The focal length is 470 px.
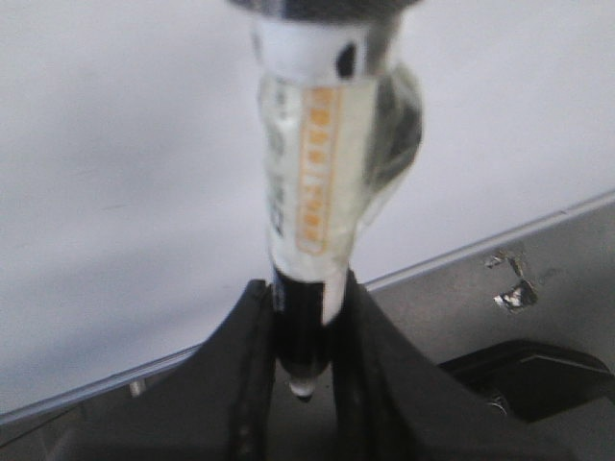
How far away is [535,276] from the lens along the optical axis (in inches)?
39.77

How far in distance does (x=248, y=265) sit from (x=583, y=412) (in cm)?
73.9

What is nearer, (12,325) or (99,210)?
(99,210)

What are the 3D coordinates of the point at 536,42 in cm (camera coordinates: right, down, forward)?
(10.5, -7.6, 21.8)

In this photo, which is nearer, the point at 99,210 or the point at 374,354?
the point at 374,354

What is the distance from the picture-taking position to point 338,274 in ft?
0.30

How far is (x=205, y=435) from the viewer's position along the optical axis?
0.182 feet

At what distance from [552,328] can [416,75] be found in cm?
95.9

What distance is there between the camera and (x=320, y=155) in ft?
0.24

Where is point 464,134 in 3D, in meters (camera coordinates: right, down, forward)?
(0.083, -0.040, 0.252)

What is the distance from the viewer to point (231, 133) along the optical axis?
20.5 cm

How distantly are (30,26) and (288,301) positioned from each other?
0.12 m

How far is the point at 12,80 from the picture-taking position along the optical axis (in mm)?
160

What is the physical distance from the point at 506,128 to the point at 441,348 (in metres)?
0.82

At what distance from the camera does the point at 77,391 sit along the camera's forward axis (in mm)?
340

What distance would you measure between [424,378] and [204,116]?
0.488ft

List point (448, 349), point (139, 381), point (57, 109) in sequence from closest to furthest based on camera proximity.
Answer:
1. point (57, 109)
2. point (139, 381)
3. point (448, 349)

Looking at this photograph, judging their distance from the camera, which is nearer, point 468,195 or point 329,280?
point 329,280

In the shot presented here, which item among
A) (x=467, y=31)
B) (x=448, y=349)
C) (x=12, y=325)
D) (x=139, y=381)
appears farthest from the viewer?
(x=448, y=349)

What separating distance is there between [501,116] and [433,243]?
0.367 ft

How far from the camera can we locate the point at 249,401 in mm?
70

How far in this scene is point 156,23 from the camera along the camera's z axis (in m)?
0.16

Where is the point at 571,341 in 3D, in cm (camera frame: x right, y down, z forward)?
(54.7, 27.5, 98.9)
